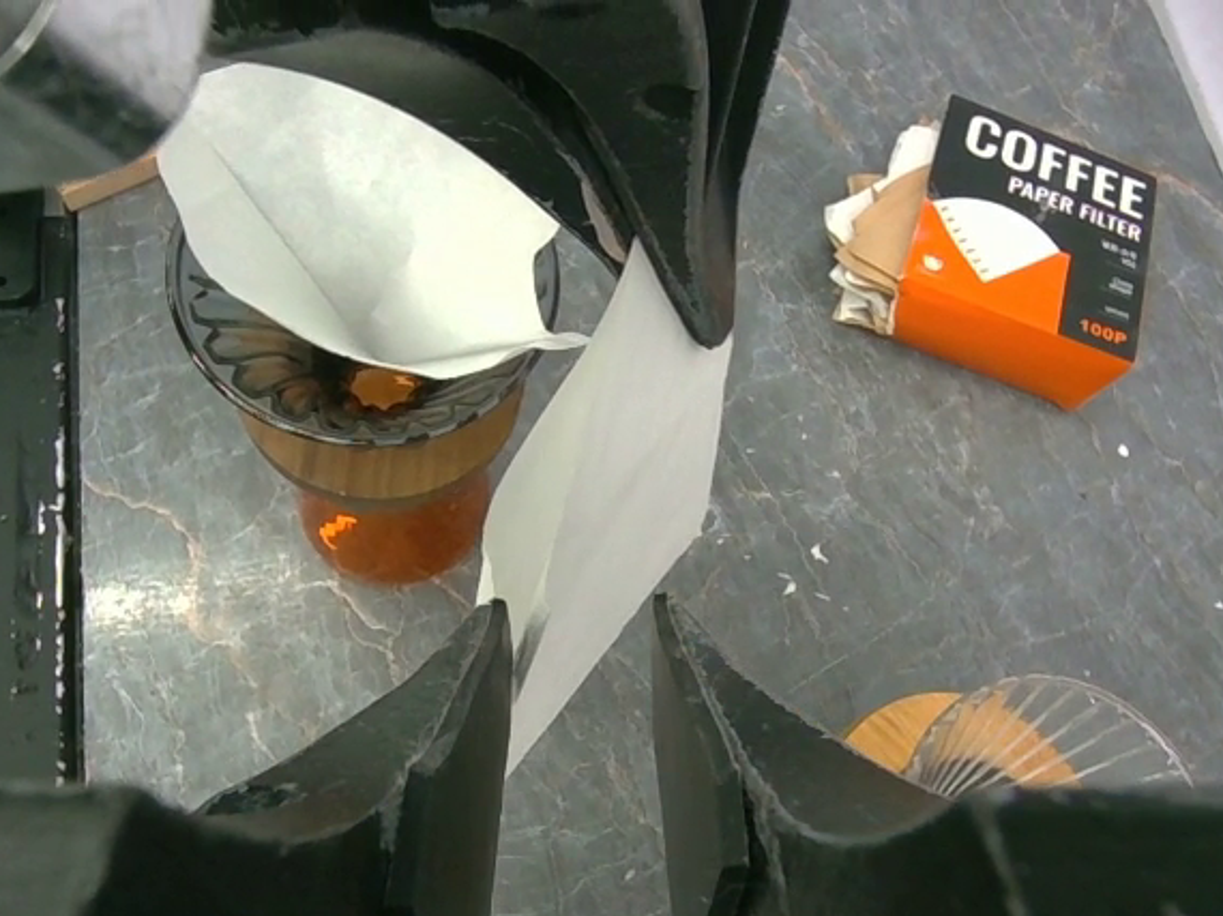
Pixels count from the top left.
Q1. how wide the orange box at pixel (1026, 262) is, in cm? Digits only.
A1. 12.8

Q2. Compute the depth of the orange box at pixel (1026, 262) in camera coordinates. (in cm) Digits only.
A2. 48.9

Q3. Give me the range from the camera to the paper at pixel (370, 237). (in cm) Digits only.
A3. 28.7

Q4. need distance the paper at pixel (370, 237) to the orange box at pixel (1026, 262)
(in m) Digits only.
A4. 0.365

